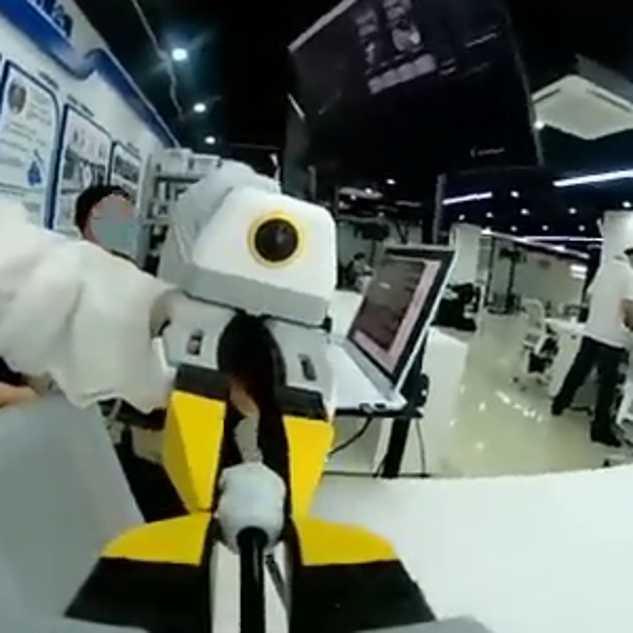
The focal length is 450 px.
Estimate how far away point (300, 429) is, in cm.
16.6
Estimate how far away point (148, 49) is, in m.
3.076
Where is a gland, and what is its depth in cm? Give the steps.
Position in the image: (252, 496)
Opposite edges: (216, 505), (284, 510)
Apparent size = sqrt((284 - 216)^2 + (510 - 505)^2) = 68 px
Actual size ≈ 1.9 cm
Depth = focal length * actual size / apparent size = 450 * 1.9 / 68 = 12.6 cm
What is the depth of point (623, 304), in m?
2.550
